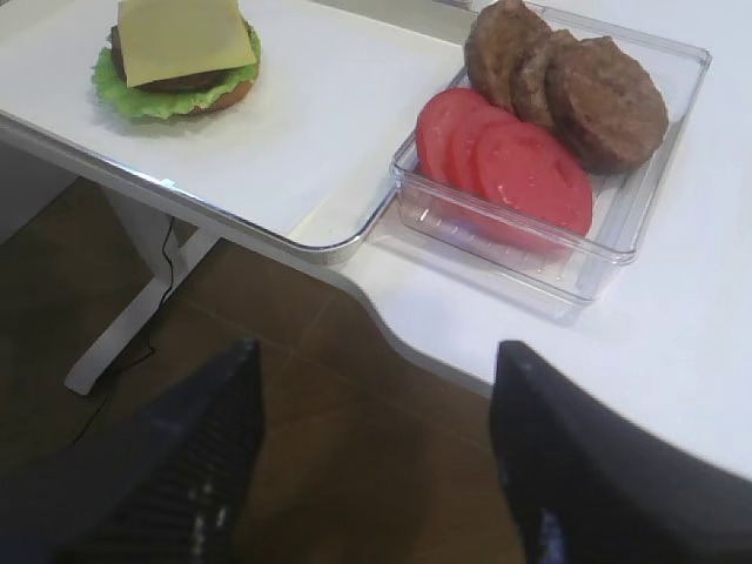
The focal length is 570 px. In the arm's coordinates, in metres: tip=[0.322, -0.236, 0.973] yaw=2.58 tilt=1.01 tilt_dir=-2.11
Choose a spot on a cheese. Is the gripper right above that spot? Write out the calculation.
Cheese: pixel (170, 38)
Spot straight below the gripper: (387, 536)
Offset right in the picture ≈ -0.141 m
Offset up in the picture ≈ 0.299 m
Picture right, in the arm's axes = (cos(yaw), sin(yaw)) = (cos(2.58), sin(2.58)) = (-0.846, 0.533)
Picture up, in the arm's axes = (-sin(yaw), cos(yaw)) = (-0.533, -0.846)
Move = offset right × picture right + offset up × picture up = -0.141 × (-0.846, 0.533) + 0.299 × (-0.533, -0.846) = (-0.040, -0.328) m
Target = tip + move = (0.322, -0.236) + (-0.040, -0.328) = (0.282, -0.564) m
Distance to move = √((-0.040)² + (-0.328)²) = 0.330 m
Lined up (within 0.02 m)? 0.330 ≥ 0.02, so no
